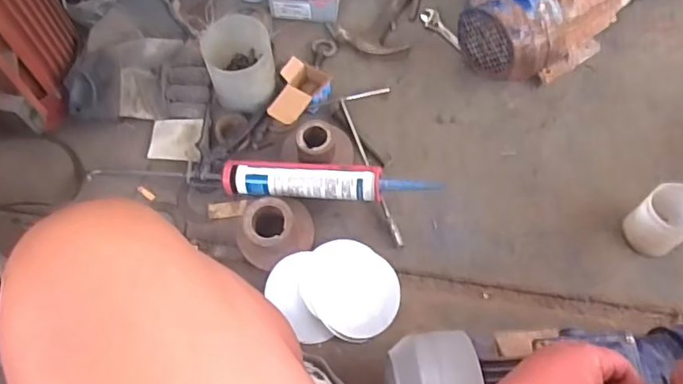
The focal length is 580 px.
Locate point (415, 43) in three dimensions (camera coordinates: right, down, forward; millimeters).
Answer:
(134, -269, 1049)

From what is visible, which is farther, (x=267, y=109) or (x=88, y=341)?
(x=267, y=109)

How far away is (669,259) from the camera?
88.9cm

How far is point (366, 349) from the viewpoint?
840mm

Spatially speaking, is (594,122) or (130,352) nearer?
(130,352)

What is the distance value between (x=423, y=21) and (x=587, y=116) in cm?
33.8

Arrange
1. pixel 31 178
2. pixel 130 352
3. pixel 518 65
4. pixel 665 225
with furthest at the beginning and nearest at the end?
pixel 31 178 → pixel 518 65 → pixel 665 225 → pixel 130 352

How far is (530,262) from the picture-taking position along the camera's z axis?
89.6 centimetres

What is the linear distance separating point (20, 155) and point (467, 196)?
767 millimetres

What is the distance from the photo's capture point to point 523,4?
2.895 feet

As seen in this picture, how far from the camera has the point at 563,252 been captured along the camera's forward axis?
898mm

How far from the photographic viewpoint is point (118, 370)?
32.5cm

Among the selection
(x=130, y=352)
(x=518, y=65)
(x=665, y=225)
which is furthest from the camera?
(x=518, y=65)

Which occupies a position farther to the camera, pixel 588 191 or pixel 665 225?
pixel 588 191

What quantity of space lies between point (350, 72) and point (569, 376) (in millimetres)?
709

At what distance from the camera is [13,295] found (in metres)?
0.337

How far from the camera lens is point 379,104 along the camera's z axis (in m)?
1.003

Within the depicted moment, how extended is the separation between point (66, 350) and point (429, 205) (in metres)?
0.669

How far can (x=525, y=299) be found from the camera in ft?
2.832

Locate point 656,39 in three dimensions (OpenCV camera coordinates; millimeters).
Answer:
(573, -279, 1066)

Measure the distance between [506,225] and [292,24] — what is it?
53.4cm

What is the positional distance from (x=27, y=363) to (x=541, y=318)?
69.2 cm

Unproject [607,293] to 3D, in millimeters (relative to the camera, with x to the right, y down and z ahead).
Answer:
(391, 149, 874)
